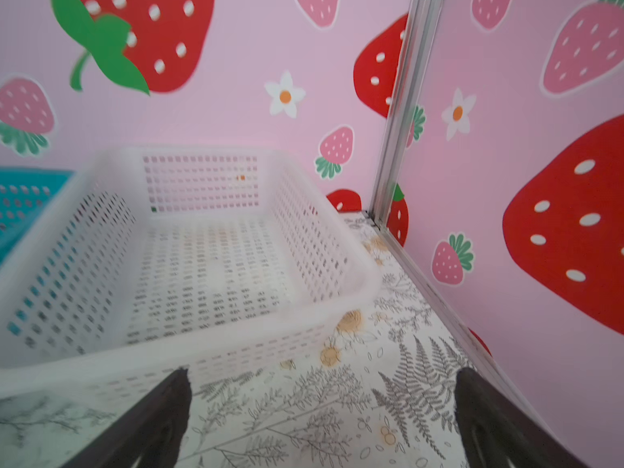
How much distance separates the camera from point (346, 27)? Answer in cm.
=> about 40.6 centimeters
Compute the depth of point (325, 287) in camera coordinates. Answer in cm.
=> about 29.6 centimeters
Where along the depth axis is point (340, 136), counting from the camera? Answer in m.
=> about 0.488 meters
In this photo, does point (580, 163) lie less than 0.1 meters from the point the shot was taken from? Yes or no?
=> no
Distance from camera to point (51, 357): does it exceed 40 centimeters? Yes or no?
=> no
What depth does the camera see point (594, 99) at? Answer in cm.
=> about 21.9 centimeters
